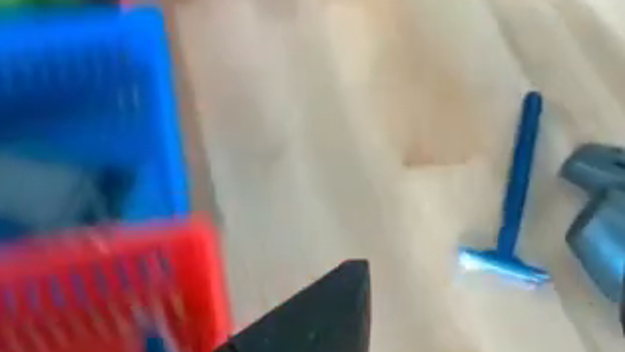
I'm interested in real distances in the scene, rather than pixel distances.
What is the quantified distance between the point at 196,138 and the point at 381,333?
0.13 metres

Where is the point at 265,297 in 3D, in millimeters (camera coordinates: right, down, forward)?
(-18, 51, 278)

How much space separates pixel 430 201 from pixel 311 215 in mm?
57

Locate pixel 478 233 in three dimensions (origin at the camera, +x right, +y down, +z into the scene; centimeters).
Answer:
(7.8, 2.7, 29.3)

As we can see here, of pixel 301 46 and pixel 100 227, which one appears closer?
pixel 100 227

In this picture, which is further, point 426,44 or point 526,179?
point 426,44

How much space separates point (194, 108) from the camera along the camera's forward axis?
33.9cm

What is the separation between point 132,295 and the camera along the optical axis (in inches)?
9.77

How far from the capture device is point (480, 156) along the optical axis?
0.32 m

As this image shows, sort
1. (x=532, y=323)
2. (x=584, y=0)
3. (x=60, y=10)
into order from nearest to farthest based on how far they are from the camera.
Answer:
(x=532, y=323) → (x=60, y=10) → (x=584, y=0)

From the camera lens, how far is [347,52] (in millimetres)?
362

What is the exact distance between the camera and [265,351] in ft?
0.25

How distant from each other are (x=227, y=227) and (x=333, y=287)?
8.15 inches

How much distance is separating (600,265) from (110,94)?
23.3 cm

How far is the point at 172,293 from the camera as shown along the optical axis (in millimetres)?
252

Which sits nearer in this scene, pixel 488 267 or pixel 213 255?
pixel 213 255

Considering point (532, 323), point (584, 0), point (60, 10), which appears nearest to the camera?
point (532, 323)

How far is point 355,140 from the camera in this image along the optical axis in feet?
1.07

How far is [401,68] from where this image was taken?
0.35 m

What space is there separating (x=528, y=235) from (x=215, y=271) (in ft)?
0.49

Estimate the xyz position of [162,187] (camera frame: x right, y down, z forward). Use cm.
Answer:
(-6.5, 0.5, 30.8)

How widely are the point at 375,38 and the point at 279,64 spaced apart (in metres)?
0.06

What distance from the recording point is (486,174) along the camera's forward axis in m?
0.31
